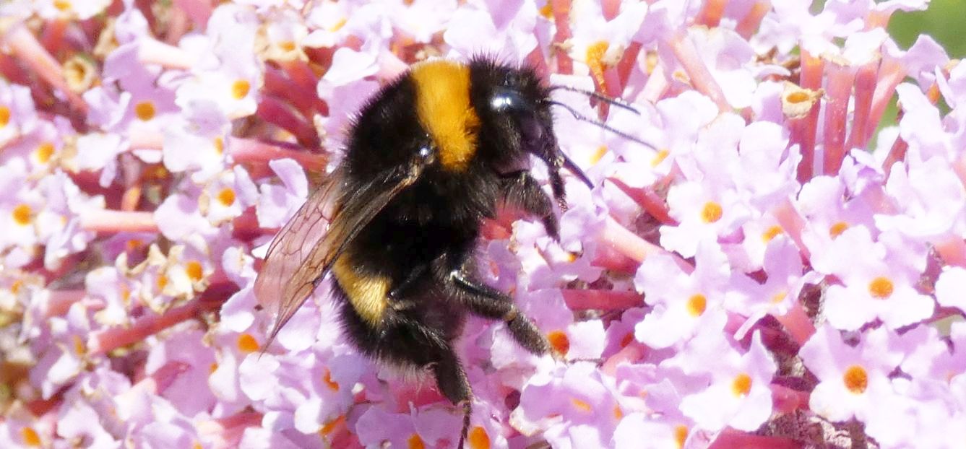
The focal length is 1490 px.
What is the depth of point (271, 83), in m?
0.102
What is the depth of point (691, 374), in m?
0.078
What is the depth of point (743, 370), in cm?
7.7
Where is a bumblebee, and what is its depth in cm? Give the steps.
Location: (423, 214)
Opposite edges: (350, 339), (510, 66)
Span in the image = sqrt((510 - 350)^2 + (339 - 66)^2) = 316 px
True span ≈ 1.7 cm
Distance = focal length * true span / span in the image = 1490 * 1.7 / 316 = 8.0 cm
